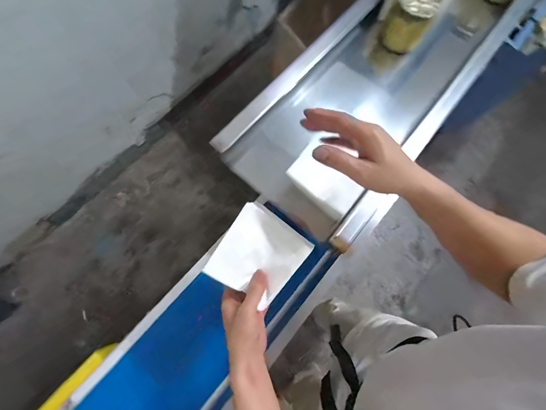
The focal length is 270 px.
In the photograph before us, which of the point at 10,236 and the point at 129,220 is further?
the point at 129,220

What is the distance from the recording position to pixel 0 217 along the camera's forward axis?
1171 mm

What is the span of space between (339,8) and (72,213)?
1564 millimetres

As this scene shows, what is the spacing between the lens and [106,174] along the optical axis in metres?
1.481

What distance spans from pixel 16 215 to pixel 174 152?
0.773m

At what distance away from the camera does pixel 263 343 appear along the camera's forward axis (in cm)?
40.6

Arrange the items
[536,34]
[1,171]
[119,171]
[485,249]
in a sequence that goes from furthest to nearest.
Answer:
[119,171] > [1,171] > [536,34] > [485,249]

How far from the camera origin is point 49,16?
1248 millimetres

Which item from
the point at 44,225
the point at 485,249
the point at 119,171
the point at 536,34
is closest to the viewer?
the point at 485,249

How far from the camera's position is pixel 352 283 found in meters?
1.471

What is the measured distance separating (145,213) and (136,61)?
2.763 ft

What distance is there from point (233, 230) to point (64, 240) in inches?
56.22

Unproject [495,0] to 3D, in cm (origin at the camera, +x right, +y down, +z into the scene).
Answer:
(59.1, -54.2, 72.8)

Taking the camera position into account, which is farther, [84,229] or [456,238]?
[84,229]

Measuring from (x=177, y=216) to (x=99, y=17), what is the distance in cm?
107.8

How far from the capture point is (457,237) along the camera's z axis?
14.06 inches

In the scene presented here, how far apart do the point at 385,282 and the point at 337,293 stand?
0.252 meters

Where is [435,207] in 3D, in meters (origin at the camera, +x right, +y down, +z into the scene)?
(0.199, 0.002, 0.338)

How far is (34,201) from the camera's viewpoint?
4.243 feet

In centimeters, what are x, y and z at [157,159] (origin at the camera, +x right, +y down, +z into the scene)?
(-66.3, -26.2, 156.6)

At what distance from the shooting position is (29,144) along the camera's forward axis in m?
1.275

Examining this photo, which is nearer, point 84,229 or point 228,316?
point 228,316

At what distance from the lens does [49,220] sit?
1.345 metres
